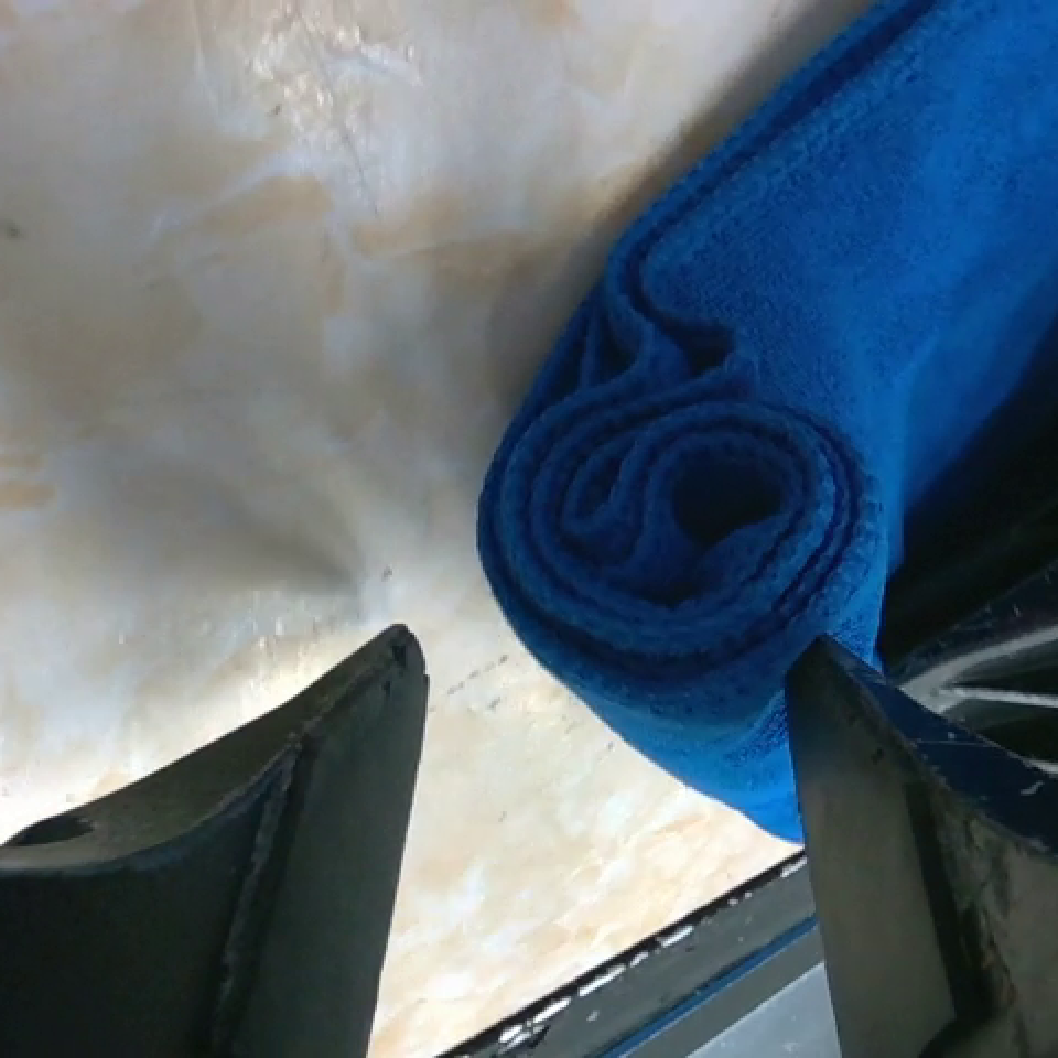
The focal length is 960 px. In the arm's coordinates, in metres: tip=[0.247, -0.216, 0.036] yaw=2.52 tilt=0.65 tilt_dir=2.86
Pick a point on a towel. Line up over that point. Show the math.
Towel: pixel (862, 296)
Where the gripper would land: (601, 652)
Offset right in the image ≈ 0.060 m
Offset up in the image ≈ 0.040 m
Image right, in the arm's axes = (cos(yaw), sin(yaw)) = (cos(2.52), sin(2.52)) = (-0.813, 0.582)
Image up, in the arm's axes = (-sin(yaw), cos(yaw)) = (-0.582, -0.813)
Move = offset right × image right + offset up × image up = 0.060 × (-0.813, 0.582) + 0.040 × (-0.582, -0.813) = (-0.072, 0.002) m
New position = tip + move = (0.247, -0.216) + (-0.072, 0.002) = (0.175, -0.214) m
Distance to move = √((-0.072)² + 0.002²) = 0.072 m
Lined up already (within 0.02 m)? 0.072 ≥ 0.02, so no
